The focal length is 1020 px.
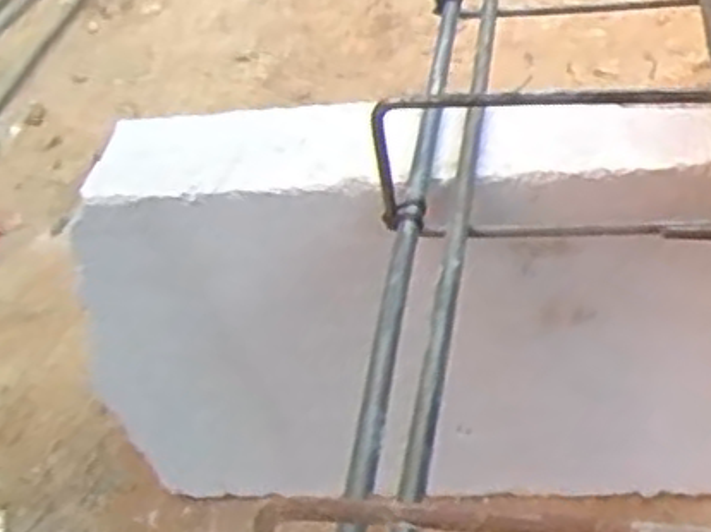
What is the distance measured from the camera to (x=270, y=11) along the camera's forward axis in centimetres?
109.6

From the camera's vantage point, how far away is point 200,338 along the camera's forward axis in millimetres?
490

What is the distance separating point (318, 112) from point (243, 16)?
25.44 inches

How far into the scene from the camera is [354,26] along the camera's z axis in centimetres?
103.7

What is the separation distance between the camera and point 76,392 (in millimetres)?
660

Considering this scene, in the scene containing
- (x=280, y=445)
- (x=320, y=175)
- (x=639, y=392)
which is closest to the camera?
(x=320, y=175)

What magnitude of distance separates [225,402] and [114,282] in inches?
3.52

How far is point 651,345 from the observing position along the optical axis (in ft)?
1.547

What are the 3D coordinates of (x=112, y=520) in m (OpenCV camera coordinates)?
(-0.136, 0.143, 0.569)

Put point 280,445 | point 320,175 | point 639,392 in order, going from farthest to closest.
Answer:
1. point 280,445
2. point 639,392
3. point 320,175

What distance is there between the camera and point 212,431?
533 millimetres

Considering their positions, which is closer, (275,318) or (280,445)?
(275,318)

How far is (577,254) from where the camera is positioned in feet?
1.434

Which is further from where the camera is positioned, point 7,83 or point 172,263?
point 7,83

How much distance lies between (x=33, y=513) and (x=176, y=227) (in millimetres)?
238

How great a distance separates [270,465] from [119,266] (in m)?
0.148

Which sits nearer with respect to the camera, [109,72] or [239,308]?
[239,308]

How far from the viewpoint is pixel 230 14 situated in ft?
3.593

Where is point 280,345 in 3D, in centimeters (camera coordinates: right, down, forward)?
(-3.6, 3.9, 49.1)

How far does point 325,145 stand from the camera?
17.69 inches

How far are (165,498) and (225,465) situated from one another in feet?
0.160

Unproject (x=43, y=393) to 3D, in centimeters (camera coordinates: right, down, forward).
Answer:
(-20.4, 8.4, 66.2)

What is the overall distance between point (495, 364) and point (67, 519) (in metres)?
0.269
